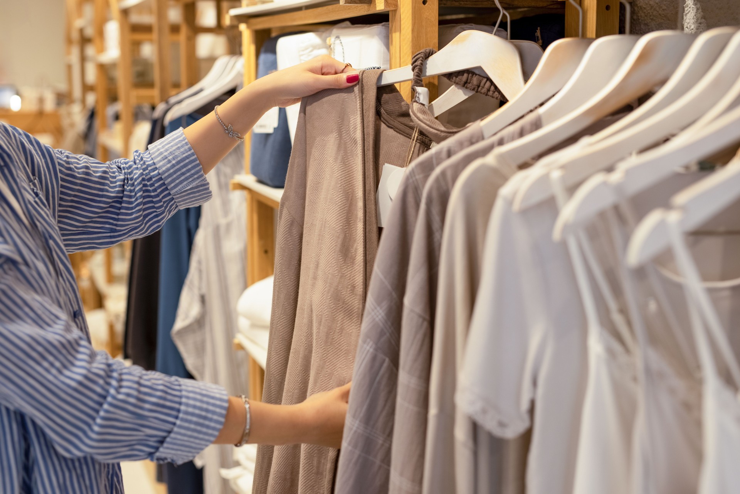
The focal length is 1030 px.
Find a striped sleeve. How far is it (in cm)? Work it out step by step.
Pixel: (126, 193)
Edge pixels: (58, 214), (201, 169)
Apparent size = sqrt((201 - 58)^2 + (214 - 169)^2) = 150 px
Real size ≈ 21.5 cm
Depth = focal length * real size / apparent size = 1030 * 21.5 / 150 = 147.6 cm
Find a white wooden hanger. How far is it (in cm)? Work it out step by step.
Pixel: (609, 98)
Edge pixels: (505, 163), (692, 36)
Apparent size = sqrt((692 - 505)^2 + (163 - 36)^2) = 226 px
Real size ≈ 23.4 cm
Depth = focal length * real size / apparent size = 1030 * 23.4 / 226 = 106.6 cm
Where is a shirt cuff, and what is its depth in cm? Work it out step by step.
Pixel: (194, 421)
Edge pixels: (172, 462), (214, 384)
Apparent size = sqrt((214 - 172)^2 + (462 - 384)^2) = 89 px
Real size ≈ 10.1 cm
Depth = focal length * real size / apparent size = 1030 * 10.1 / 89 = 116.9 cm
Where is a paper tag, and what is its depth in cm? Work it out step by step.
Pixel: (388, 191)
Edge pixels: (379, 226), (394, 166)
Apparent size = sqrt((394 - 379)^2 + (226 - 166)^2) = 62 px
Real size ≈ 7.8 cm
Depth = focal length * real size / apparent size = 1030 * 7.8 / 62 = 129.6 cm
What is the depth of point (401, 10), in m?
1.335
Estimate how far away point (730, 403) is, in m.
0.915
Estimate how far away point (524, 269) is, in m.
0.976
